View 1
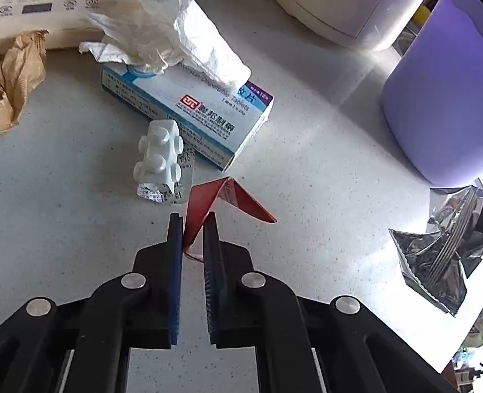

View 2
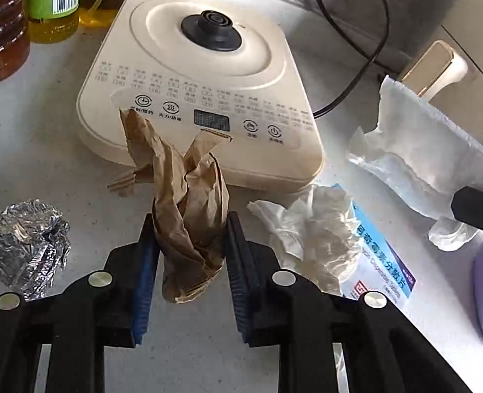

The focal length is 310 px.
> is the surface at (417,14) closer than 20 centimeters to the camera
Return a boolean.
False
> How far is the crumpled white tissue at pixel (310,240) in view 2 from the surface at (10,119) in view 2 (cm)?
20.3 centimeters
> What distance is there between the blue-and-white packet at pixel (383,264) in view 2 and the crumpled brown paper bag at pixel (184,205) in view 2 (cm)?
15.6 centimeters
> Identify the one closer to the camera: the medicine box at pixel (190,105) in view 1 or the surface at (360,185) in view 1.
The medicine box at pixel (190,105) in view 1
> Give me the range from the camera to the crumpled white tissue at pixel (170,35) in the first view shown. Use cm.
14.9 centimeters
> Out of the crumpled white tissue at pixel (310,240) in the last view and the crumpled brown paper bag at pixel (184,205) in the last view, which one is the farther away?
The crumpled white tissue
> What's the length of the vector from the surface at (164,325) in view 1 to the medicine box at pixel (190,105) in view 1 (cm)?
14.0 centimeters
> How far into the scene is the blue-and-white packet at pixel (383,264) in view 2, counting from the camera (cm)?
19.6 centimeters
